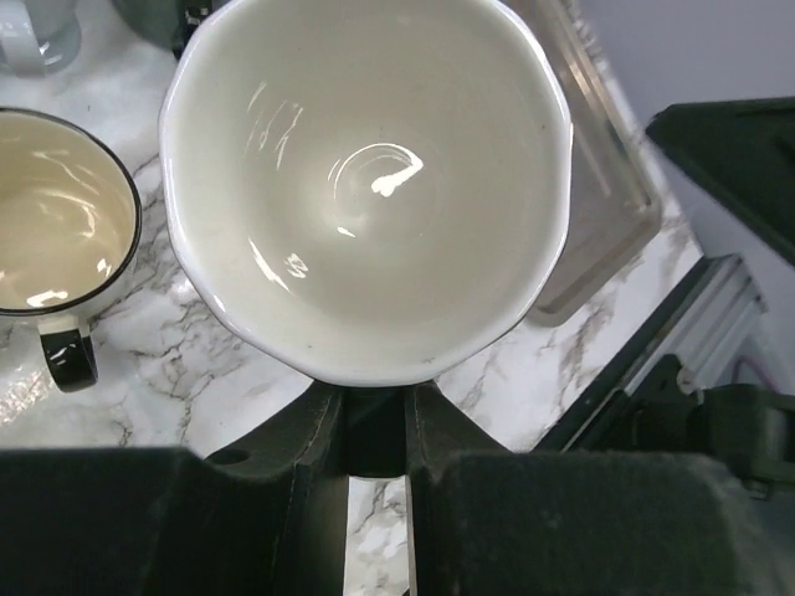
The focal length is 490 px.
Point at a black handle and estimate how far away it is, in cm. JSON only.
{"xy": [70, 359], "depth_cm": 21.0}
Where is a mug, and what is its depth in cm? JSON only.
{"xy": [70, 204], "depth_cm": 28.3}
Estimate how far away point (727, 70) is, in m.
0.529
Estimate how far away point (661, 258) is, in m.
0.560
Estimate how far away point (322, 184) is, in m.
0.121
